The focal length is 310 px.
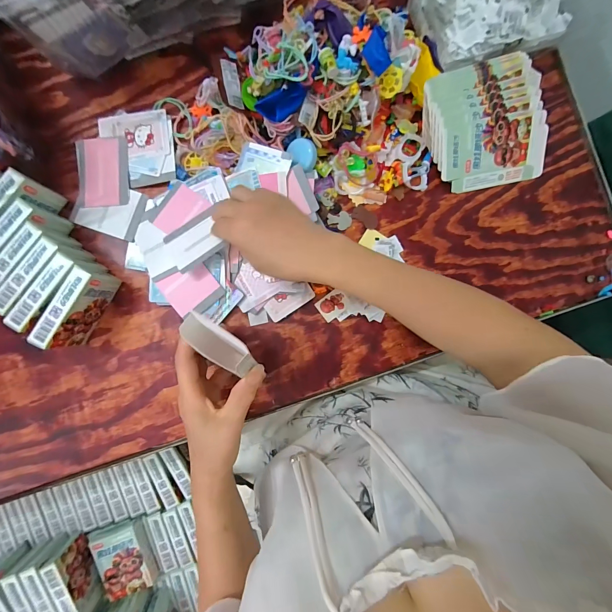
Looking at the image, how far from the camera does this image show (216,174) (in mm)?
392

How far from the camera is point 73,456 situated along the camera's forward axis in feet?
1.245

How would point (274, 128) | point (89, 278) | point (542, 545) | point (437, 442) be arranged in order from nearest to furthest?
point (542, 545), point (437, 442), point (89, 278), point (274, 128)

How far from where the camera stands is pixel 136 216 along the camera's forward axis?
39.3 cm

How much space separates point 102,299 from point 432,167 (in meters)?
0.447

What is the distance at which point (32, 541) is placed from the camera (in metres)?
0.461

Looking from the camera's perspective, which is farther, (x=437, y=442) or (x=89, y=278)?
(x=89, y=278)

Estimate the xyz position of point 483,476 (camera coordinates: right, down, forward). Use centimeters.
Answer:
(10.8, 10.4, 19.1)

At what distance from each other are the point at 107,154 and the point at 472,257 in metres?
0.493

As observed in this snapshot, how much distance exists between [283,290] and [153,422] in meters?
0.229

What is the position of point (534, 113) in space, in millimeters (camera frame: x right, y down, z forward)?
(285, -239, 389)

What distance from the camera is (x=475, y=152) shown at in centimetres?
40.1

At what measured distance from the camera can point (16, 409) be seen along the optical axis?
1.250ft

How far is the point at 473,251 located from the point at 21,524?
0.761m

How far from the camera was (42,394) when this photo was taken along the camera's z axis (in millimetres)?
383

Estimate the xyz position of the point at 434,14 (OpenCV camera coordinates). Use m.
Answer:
(0.157, -0.356, 0.382)

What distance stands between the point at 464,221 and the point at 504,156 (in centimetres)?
9.3

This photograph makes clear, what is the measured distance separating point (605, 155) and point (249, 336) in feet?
2.325

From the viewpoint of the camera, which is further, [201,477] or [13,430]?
[13,430]

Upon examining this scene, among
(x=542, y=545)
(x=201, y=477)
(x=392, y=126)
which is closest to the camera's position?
(x=542, y=545)

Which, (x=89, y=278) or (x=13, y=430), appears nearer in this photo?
(x=89, y=278)

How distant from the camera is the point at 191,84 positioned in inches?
16.32

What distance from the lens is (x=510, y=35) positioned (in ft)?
1.258
